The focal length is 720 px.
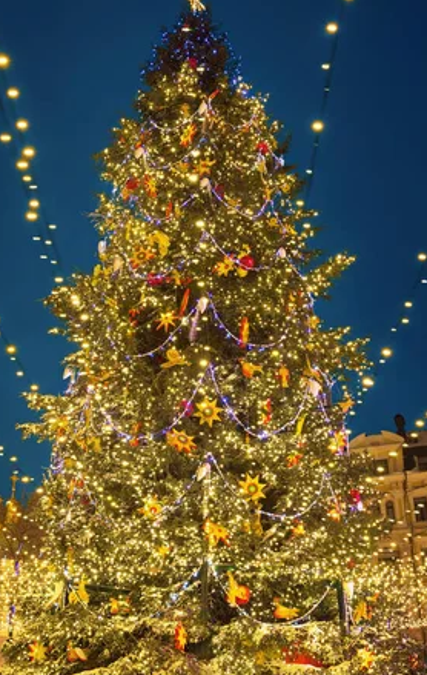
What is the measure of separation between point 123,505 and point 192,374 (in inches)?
90.6

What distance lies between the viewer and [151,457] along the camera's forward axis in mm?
10930

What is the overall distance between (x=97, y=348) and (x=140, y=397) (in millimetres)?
1246

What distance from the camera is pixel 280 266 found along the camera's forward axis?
12.9 meters

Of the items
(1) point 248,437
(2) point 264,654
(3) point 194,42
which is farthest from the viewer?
(3) point 194,42

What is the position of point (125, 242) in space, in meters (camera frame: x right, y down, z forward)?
(-1.66, -1.78, 13.48)

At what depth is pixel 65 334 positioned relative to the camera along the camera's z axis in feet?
45.4

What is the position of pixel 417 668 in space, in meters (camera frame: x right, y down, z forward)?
(3.26, 5.29, 11.27)

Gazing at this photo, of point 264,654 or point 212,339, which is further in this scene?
point 212,339

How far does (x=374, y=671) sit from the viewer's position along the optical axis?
950cm

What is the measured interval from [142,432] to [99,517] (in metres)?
1.49

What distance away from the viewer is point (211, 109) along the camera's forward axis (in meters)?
13.4

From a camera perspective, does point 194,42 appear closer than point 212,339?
No

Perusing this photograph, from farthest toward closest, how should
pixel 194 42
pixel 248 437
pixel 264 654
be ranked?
pixel 194 42, pixel 248 437, pixel 264 654

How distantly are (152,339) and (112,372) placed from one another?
1.11 m

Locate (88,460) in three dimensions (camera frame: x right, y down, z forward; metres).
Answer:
(-1.98, 1.94, 11.20)

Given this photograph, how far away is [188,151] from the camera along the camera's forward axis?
43.3 ft

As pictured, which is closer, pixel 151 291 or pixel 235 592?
pixel 235 592

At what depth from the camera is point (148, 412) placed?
11509mm

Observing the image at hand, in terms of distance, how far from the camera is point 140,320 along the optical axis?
12.6 meters

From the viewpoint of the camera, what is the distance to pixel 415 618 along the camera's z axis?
33.6m

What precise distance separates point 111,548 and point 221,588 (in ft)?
5.83

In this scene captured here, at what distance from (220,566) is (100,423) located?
120 inches
